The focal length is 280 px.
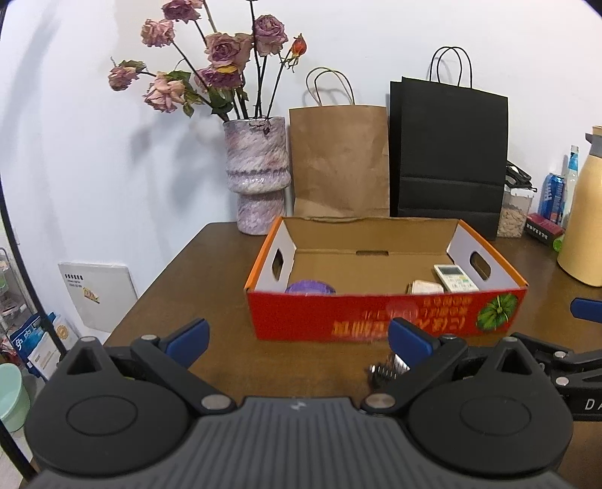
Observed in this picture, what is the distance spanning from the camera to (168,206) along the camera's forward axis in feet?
2.281

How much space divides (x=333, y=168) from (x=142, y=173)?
51.2 centimetres

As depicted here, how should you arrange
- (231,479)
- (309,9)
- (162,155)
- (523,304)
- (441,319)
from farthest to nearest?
(162,155) > (309,9) > (523,304) > (441,319) > (231,479)

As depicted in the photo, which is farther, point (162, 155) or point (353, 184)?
point (162, 155)

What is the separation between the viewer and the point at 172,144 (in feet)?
2.033

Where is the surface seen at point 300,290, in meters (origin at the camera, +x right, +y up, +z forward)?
(0.002, -0.051, 0.358)

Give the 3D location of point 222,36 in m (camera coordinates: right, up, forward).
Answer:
(-0.119, 0.330, 0.327)

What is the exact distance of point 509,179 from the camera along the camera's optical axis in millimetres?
477

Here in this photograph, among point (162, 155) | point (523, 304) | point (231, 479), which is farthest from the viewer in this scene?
point (162, 155)

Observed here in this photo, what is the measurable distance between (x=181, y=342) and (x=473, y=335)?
322mm

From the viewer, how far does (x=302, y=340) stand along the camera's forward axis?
0.301 metres

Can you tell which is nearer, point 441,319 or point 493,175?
point 441,319

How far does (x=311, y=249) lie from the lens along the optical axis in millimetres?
497

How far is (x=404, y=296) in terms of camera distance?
25.9 cm

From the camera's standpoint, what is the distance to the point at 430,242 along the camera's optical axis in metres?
0.469

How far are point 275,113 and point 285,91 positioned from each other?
0.181 feet

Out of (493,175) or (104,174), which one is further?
(104,174)

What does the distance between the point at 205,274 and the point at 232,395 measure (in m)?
0.248

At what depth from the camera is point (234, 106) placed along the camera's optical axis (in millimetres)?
463

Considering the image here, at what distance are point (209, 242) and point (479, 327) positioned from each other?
50.6cm

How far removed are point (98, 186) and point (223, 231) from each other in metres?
0.474

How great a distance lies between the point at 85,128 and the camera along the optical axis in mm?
599

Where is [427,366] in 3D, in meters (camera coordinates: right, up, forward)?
(0.038, -0.035, 0.073)
